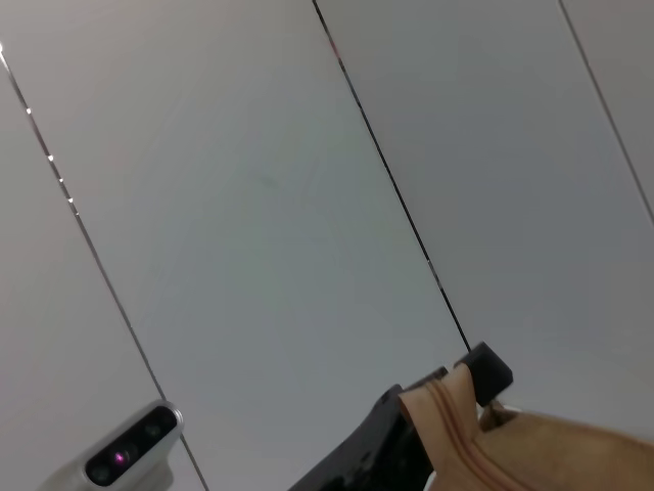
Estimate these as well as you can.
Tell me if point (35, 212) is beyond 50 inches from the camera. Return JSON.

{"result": false}

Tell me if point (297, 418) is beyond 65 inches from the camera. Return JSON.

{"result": false}

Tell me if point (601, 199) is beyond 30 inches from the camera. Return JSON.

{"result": false}

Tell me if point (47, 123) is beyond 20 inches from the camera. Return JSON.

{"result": true}

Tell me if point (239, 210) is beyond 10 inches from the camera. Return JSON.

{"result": true}

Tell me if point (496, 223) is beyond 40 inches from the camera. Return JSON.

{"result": false}

